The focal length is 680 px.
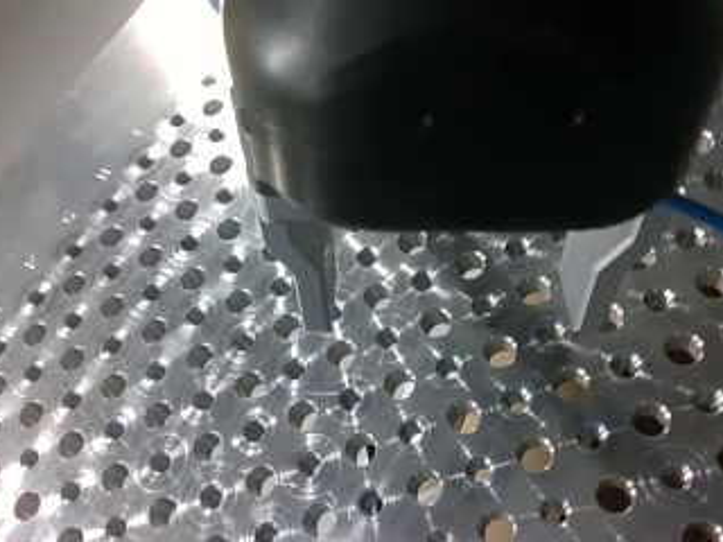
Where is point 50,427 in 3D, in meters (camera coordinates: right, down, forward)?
(-0.094, 0.048, 0.213)

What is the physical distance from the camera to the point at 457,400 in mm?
178

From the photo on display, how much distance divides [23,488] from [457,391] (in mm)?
130

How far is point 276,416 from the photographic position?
0.628ft

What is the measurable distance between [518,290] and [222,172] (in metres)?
0.113

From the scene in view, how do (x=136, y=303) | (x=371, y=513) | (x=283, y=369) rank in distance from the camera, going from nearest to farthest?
(x=371, y=513) → (x=283, y=369) → (x=136, y=303)

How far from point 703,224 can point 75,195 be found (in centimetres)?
21.1

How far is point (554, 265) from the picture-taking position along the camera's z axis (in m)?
0.187

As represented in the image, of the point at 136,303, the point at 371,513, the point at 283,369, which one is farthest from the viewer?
the point at 136,303

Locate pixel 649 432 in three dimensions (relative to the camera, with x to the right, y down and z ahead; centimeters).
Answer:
(6.9, 3.9, 16.0)

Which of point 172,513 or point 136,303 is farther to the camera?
point 136,303

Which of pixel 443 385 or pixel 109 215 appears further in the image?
pixel 109 215

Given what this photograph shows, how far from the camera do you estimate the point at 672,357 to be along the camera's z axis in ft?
0.554

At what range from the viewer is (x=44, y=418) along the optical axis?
0.215 m

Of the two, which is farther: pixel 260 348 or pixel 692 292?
pixel 260 348

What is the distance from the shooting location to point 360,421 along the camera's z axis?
183 mm

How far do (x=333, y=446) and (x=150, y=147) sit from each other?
5.47 inches

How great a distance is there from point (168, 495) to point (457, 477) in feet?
0.264

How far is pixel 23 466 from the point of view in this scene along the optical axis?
20.9 centimetres

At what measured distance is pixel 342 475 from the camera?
0.177m

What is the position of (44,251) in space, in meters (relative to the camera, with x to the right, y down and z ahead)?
(-0.112, -0.007, 0.250)

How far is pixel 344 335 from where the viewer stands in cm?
19.7

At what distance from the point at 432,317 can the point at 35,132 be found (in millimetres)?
189
